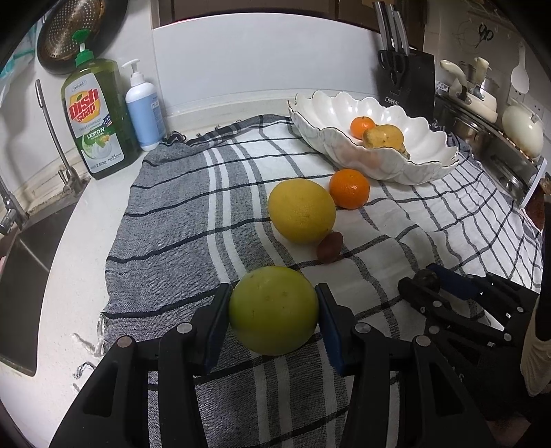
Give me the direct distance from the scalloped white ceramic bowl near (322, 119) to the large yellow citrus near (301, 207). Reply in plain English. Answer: The 3D distance between the scalloped white ceramic bowl near (322, 119) and the large yellow citrus near (301, 207) comes to 0.282 m.
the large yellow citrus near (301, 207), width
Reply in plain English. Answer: The breadth of the large yellow citrus near (301, 207) is about 0.058 m.
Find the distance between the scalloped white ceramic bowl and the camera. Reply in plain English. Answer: The z-distance from the camera to the scalloped white ceramic bowl is 0.349 m.
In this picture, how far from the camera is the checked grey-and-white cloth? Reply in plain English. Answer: The checked grey-and-white cloth has a depth from the camera of 0.206 m.
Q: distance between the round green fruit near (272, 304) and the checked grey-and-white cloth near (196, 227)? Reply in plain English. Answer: The straight-line distance between the round green fruit near (272, 304) and the checked grey-and-white cloth near (196, 227) is 0.146 m.
